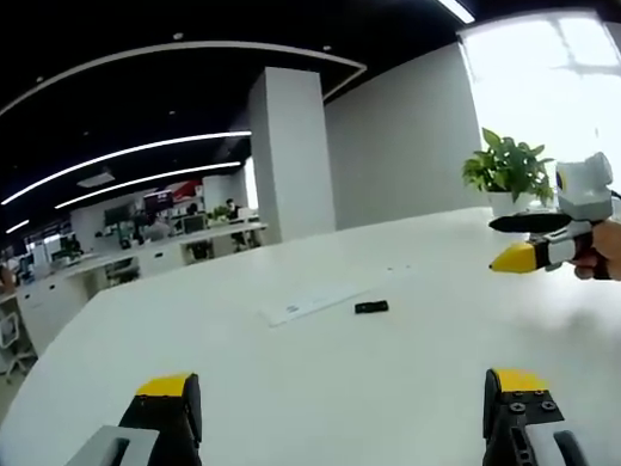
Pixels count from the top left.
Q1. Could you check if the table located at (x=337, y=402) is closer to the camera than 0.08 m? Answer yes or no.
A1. No.

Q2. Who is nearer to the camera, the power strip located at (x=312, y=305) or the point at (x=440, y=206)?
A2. The power strip located at (x=312, y=305).

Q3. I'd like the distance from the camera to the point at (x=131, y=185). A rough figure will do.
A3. 461 cm.

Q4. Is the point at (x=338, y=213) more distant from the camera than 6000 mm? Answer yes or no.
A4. No.

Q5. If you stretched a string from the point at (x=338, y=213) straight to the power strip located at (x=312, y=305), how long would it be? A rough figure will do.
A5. 355 cm.

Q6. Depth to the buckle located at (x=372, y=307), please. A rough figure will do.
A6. 30 cm.

